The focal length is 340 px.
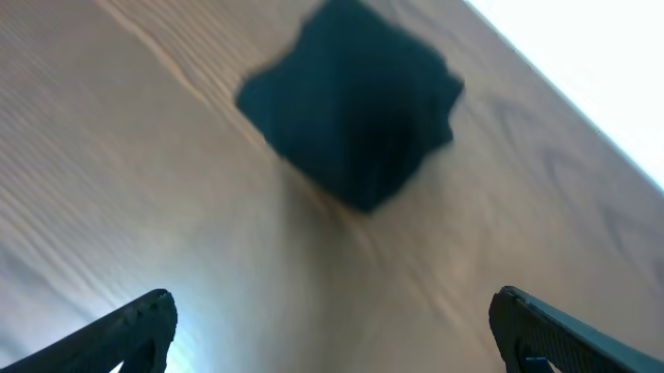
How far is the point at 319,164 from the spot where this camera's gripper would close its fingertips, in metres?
0.21

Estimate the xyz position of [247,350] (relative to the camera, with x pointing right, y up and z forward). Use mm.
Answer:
(-74, -137, 282)

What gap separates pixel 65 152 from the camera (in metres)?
0.28

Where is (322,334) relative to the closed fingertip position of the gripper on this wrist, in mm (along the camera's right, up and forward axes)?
(-10, -98, 205)

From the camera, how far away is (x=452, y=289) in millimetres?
344

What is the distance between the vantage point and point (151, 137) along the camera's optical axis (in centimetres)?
30.2

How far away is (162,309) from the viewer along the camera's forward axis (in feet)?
0.29

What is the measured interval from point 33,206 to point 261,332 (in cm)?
20.9

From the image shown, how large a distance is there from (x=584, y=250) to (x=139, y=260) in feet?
1.57

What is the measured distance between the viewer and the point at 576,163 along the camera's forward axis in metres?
0.43

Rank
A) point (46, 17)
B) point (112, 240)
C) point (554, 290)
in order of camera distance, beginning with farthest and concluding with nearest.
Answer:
1. point (554, 290)
2. point (46, 17)
3. point (112, 240)

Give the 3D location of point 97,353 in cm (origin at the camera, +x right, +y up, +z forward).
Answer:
(-4.6, -3.2, 6.5)

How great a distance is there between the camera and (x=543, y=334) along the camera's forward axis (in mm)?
73

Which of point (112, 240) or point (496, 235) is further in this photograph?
point (496, 235)

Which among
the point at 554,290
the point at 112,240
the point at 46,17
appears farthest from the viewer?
the point at 554,290

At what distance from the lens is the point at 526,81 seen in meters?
0.44

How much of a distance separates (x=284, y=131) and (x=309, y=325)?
17.4 cm

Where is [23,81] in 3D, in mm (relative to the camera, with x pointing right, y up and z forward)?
(-266, 91, 285)

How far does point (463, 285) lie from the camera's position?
0.35m

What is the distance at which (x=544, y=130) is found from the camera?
42.9 cm

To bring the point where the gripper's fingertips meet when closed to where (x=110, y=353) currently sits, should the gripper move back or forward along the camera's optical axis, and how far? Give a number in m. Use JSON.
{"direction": "back", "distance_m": 0.026}

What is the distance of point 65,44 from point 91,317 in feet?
0.79

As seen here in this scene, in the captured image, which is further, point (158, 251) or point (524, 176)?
point (524, 176)

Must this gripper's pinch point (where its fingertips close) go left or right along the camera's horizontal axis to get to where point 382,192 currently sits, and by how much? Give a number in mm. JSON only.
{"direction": "right", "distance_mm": 46}

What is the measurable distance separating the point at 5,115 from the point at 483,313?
47.2 cm

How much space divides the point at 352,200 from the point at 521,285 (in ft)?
0.71

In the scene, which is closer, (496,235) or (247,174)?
(247,174)
